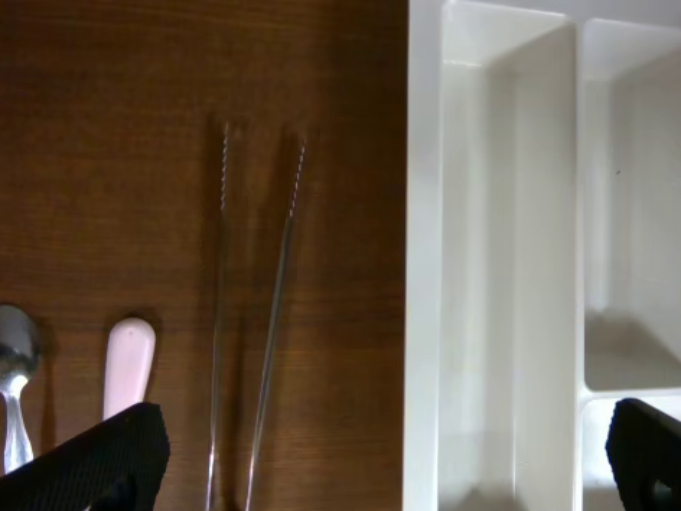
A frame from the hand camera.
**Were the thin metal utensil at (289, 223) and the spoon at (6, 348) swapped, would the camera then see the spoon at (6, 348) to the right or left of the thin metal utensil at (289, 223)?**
Right

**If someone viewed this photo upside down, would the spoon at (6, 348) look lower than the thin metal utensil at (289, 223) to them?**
No

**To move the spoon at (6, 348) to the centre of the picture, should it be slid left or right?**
Right

